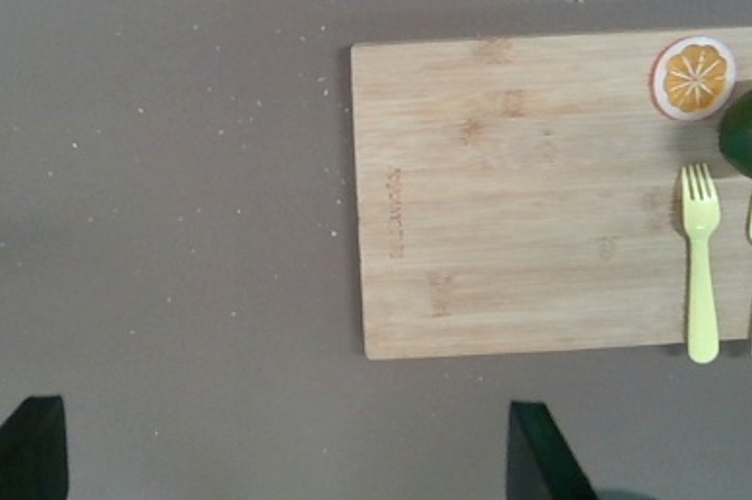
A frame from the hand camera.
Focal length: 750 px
Operator: How far forward must the end effector still travel before its fingertips come level with the fork at pixel (702,212)? Use cm.
Robot: 35.6 cm
Operator: I'm trying to aim at the wooden cutting board at pixel (518,157) — tell me the sideways and up/down shift. Use cm.
Robot: right 13.6 cm / up 1.0 cm
Operator: How far left/right must the TCP travel to sit in line with the fork at pixel (702,212)? Use cm.
Robot: right 26.5 cm
Operator: How far is it, along the gripper's heading, from the fingertips to the wooden cutting board at pixel (518,157)? Use cm.
Robot: 36.1 cm
